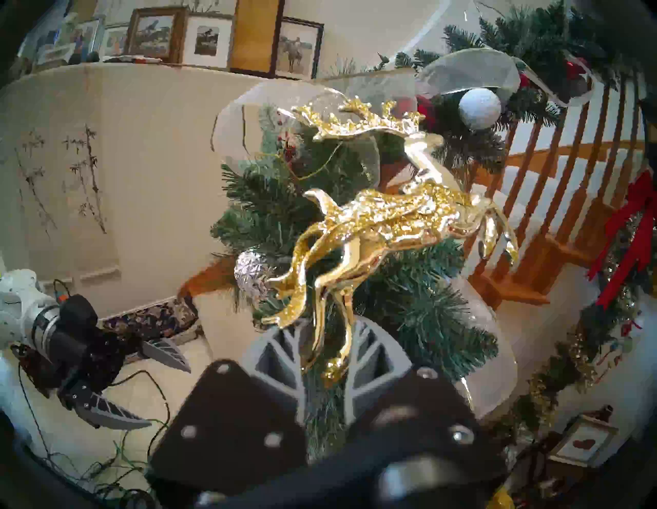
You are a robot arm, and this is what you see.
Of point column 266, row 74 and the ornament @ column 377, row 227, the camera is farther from point column 266, row 74.
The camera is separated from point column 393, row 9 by 135.6 centimetres.
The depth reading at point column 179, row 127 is 117.9 centimetres.
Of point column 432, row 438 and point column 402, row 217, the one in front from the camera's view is point column 432, row 438.
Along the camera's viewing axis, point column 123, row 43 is 98.1 centimetres out.
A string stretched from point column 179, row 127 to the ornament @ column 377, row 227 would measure 145.7 centimetres.
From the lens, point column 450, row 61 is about 31.0 centimetres away.
